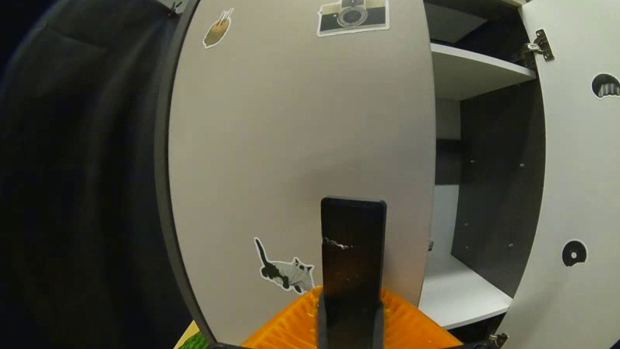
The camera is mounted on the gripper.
Estimate the camera's range to the shoe cabinet at pixel <473, 71>. [inches] 11.1 inches
Estimate the camera's range to the surface at <206, 121>. [inches] 6.6 inches
Estimate the camera's range to the surface at <433, 258>. [inches] 21.3 inches
Estimate the camera's range to the surface at <287, 37>. [inches] 5.9 inches
Estimate the camera's range to the surface at <266, 169>. [inches] 6.2 inches
Estimate the camera's range to the surface at <489, 264>. [inches] 14.7 inches
How far does the camera sit from the surface at <330, 146> (inches)? 5.7 inches
